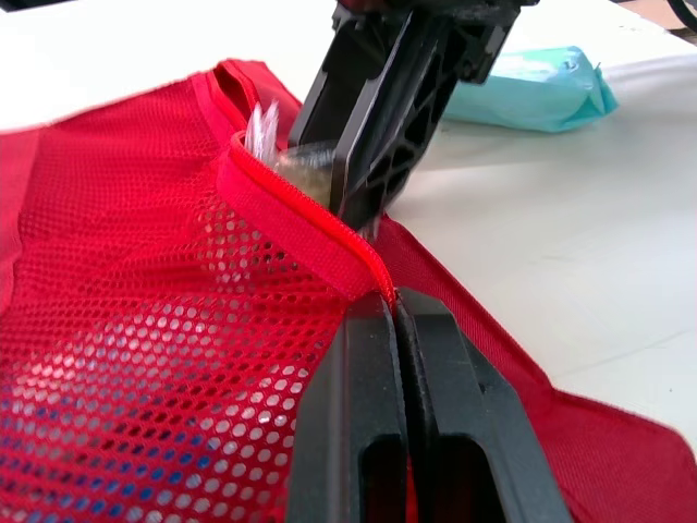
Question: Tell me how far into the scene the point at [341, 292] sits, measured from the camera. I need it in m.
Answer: I'd estimate 0.105 m.

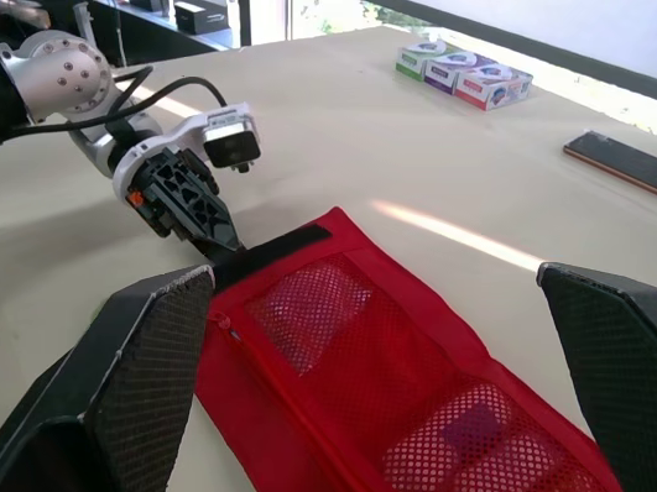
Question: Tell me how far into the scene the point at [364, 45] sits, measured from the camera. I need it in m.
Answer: I'd estimate 0.806 m.

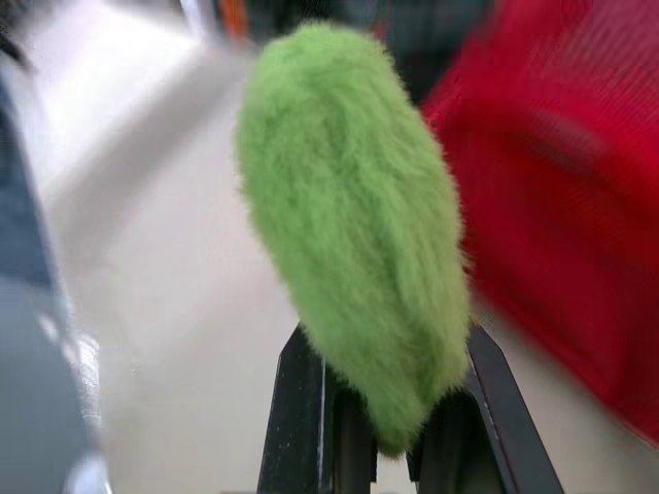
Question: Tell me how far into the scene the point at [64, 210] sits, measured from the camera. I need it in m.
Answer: I'd estimate 0.254 m.

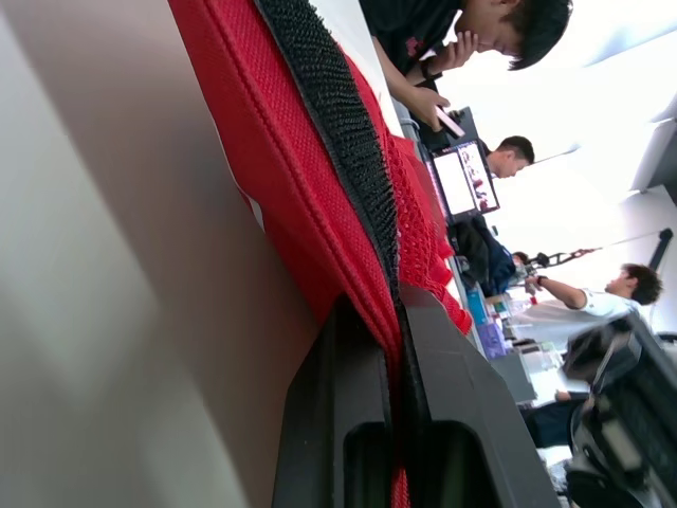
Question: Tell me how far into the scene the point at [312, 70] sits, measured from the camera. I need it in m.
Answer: I'd estimate 0.073 m.

